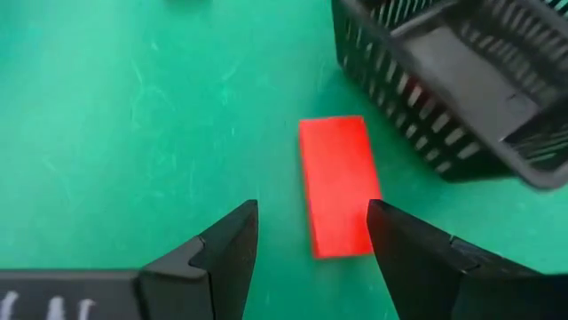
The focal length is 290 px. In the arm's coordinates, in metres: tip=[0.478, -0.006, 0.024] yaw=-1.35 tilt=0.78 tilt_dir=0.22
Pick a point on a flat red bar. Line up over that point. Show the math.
Flat red bar: pixel (337, 185)
Spot straight below the gripper: (311, 214)
Error right in the image ≈ 0.011 m
Error up in the image ≈ 0.012 m
Image right, in the arm's axes = (cos(yaw), sin(yaw)) = (cos(-1.35), sin(-1.35)) = (0.219, -0.976)
Image up, in the arm's axes = (-sin(yaw), cos(yaw)) = (0.976, 0.219)
Move = error right * image right + error up * image up = 0.011 * (0.219, -0.976) + 0.012 * (0.976, 0.219) = (0.014, -0.008) m
Target = tip + move = (0.478, -0.006) + (0.014, -0.008) = (0.492, -0.014) m
Length of the move = sqrt(0.014^2 + (-0.008)^2) = 0.016 m
Lined up before the move (within 0.02 m)? 0.016 < 0.02, so yes
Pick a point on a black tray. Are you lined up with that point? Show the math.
Black tray: pixel (461, 89)
Spot straight below the gripper: (311, 214)
Error right in the image ≈ 0.085 m
Error up in the image ≈ 0.071 m
Image right, in the arm's axes = (cos(yaw), sin(yaw)) = (cos(-1.35), sin(-1.35)) = (0.219, -0.976)
Image up, in the arm's axes = (-sin(yaw), cos(yaw)) = (0.976, 0.219)
Move = error right * image right + error up * image up = 0.085 * (0.219, -0.976) + 0.071 * (0.976, 0.219) = (0.088, -0.067) m
Target = tip + move = (0.478, -0.006) + (0.088, -0.067) = (0.566, -0.073) m
Length of the move = sqrt(0.088^2 + (-0.067)^2) = 0.111 m
Lined up (within 0.02 m)? 0.111 >= 0.02, so no
